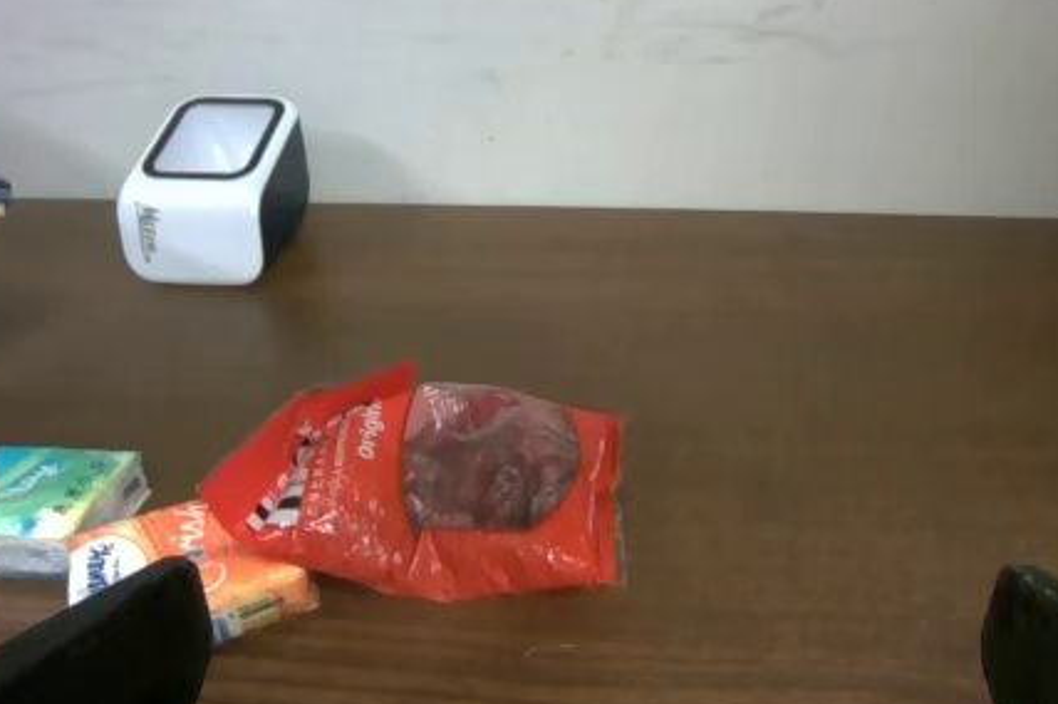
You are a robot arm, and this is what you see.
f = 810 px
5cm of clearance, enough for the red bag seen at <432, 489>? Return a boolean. false
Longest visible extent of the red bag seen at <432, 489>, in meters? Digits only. 0.142
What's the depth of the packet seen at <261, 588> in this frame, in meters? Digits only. 0.279
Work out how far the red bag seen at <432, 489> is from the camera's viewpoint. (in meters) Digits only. 0.309
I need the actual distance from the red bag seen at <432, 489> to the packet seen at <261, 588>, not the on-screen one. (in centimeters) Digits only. 6.8
